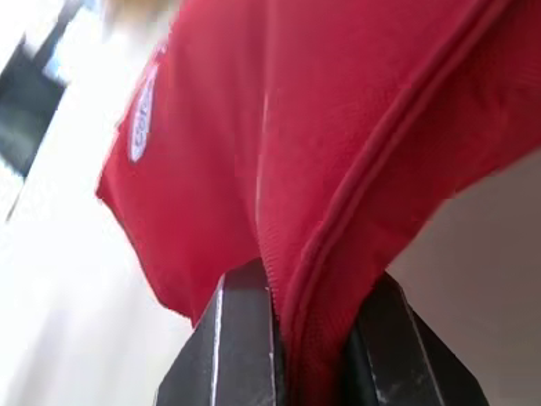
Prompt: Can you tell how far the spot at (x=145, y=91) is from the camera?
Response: Looks like 18.3 cm.

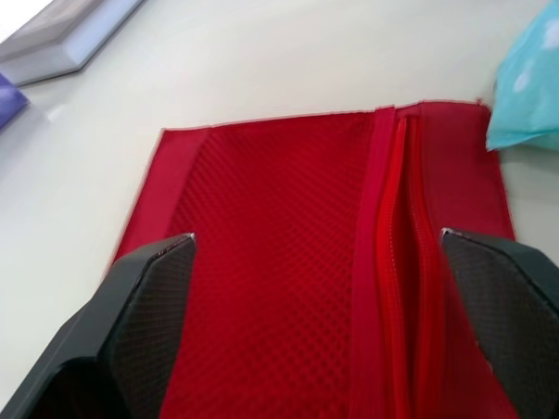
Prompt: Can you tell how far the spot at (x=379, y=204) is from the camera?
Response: Looks like 13.8 cm.

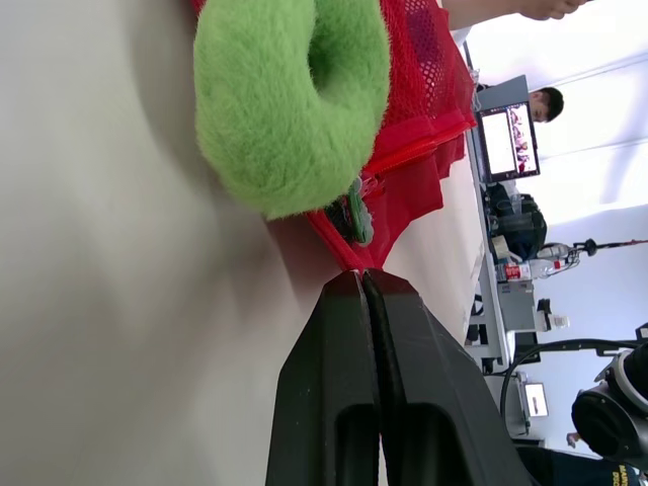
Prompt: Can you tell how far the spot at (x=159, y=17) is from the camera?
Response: Looks like 8.4 cm.

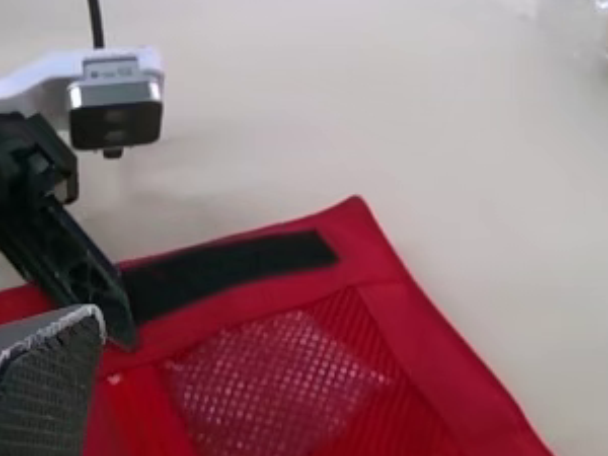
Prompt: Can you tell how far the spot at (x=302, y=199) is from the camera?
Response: Looks like 42.0 cm.

